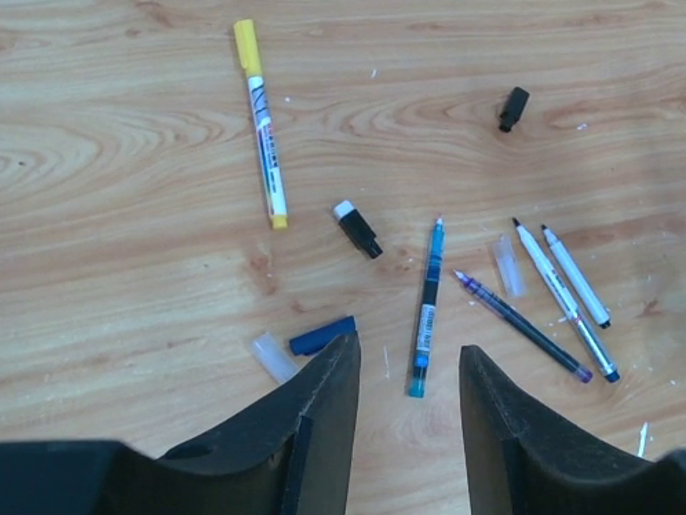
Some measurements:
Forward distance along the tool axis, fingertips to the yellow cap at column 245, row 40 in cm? 26
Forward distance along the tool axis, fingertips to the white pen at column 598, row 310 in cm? 15
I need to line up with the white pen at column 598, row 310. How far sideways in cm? right: 13
